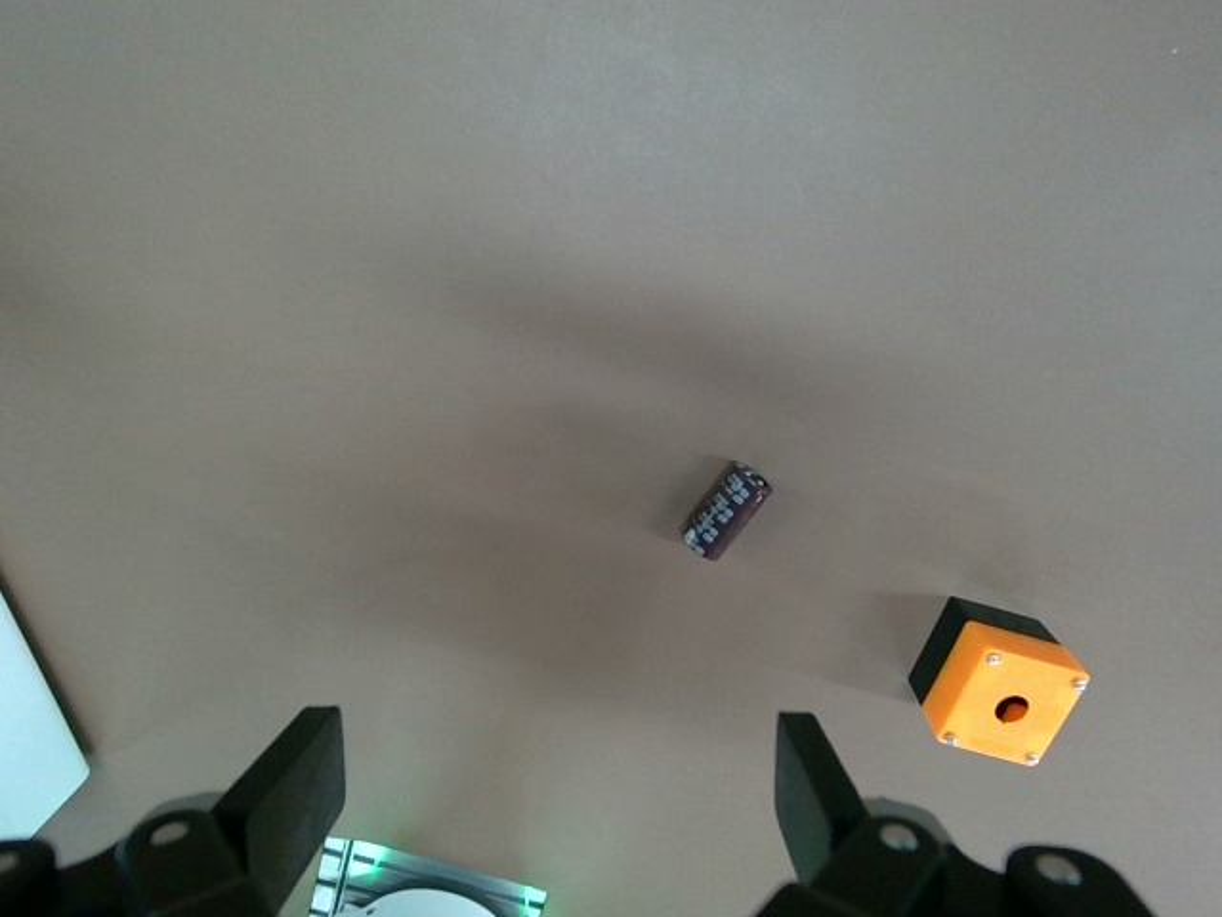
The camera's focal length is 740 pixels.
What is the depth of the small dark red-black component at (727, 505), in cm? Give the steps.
True size ~ 6.4 cm
Opposite edges: (693, 549), (755, 471)
Apparent size = sqrt((755 - 693)**2 + (549 - 471)**2) = 100 px
Distance = focal length * true size / apparent size = 740 * 6.4 / 100 = 47.4 cm
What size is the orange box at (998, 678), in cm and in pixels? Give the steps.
True size ~ 10.1 cm
Opposite edges: (963, 747), (1030, 619)
Apparent size = sqrt((1030 - 963)**2 + (747 - 619)**2) = 144 px
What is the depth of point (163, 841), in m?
0.104
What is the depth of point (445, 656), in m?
0.554
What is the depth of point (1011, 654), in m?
0.460
